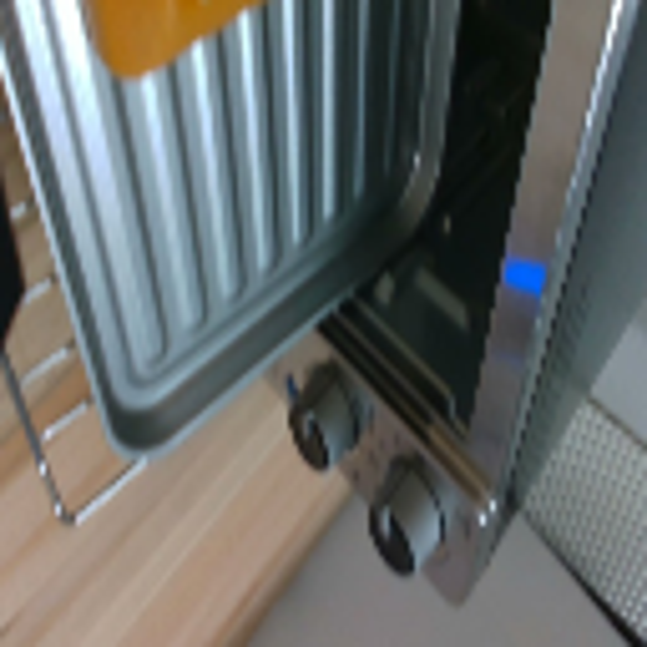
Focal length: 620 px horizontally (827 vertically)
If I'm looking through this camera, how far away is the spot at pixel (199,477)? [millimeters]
About 501 millimeters.
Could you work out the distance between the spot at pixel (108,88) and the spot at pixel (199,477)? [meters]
About 0.326 meters.
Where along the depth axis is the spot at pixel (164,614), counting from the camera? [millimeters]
About 529 millimeters.
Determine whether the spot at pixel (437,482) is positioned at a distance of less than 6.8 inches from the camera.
No.
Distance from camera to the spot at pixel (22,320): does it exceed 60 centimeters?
No.
